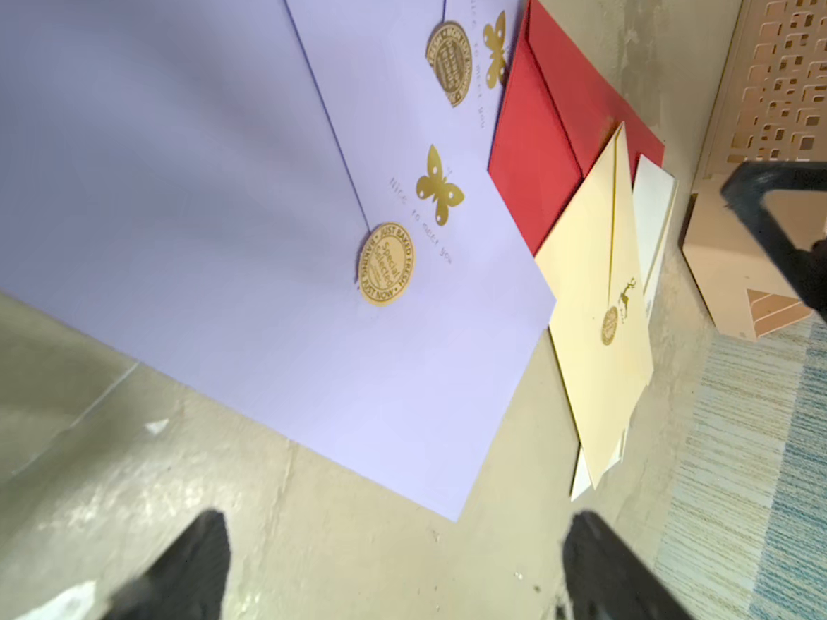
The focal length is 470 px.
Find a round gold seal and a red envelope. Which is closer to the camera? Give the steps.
Round gold seal: pixel (390, 253), depth: about 15.1 cm
Red envelope: pixel (564, 109), depth: about 22.0 cm
Comparison: 15.1 < 22.0
Closer to the camera: round gold seal
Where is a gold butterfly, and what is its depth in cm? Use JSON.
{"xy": [432, 188], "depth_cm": 16.1}
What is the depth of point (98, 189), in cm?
9.1
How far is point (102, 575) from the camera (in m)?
0.103
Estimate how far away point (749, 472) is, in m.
0.640
